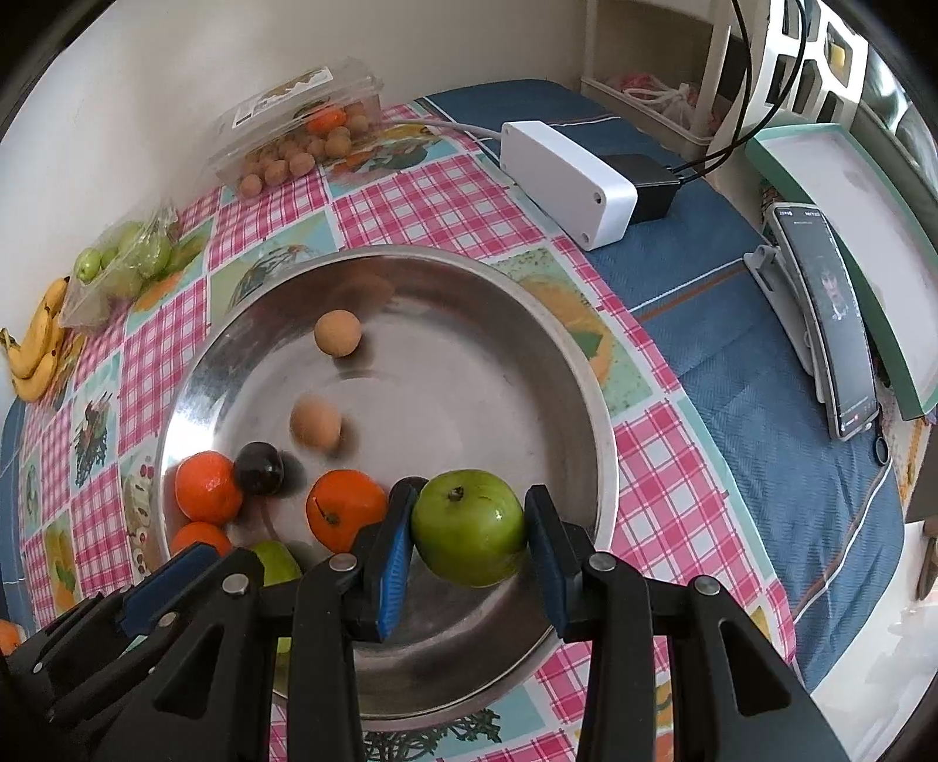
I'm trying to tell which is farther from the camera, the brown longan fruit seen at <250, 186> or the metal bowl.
My answer is the brown longan fruit.

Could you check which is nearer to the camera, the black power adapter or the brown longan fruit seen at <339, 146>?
The black power adapter, by the look of it.

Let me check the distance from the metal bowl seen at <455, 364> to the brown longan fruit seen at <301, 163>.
approx 10.6 in

